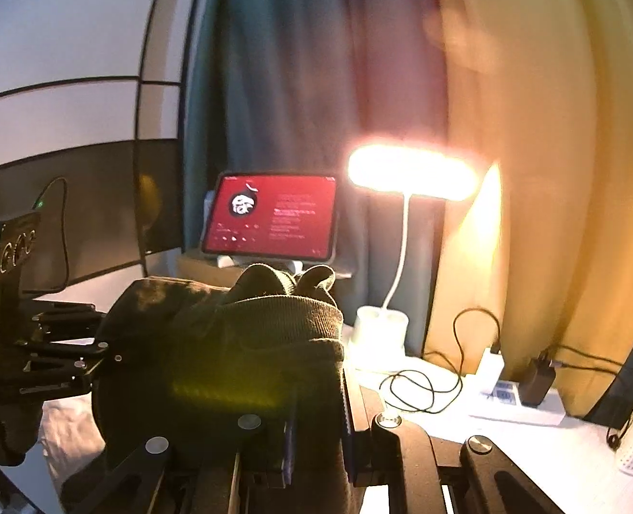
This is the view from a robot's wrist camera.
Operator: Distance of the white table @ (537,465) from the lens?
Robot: The picture puts the white table @ (537,465) at a depth of 24.6 centimeters.
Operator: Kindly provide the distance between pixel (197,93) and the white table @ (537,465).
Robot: Straight-line distance, pixel (197,93) to the white table @ (537,465): 85.3 centimeters.
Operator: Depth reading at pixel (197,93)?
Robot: In this image, the depth of pixel (197,93) is roughly 49.9 centimeters.
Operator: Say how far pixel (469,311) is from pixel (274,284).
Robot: Going straight from pixel (469,311) to pixel (274,284) covers 39.2 centimeters.
